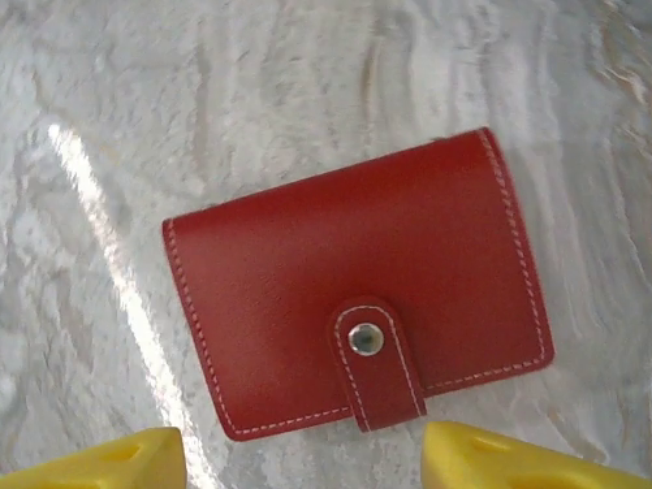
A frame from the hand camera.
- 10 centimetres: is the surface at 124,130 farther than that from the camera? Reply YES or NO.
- YES
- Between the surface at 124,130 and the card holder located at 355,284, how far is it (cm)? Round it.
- Around 10 centimetres
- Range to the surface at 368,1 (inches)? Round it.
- Around 7 inches
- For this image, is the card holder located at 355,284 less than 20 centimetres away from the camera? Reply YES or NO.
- YES
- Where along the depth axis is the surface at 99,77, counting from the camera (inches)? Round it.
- Around 7 inches
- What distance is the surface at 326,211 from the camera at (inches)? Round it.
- Around 6 inches
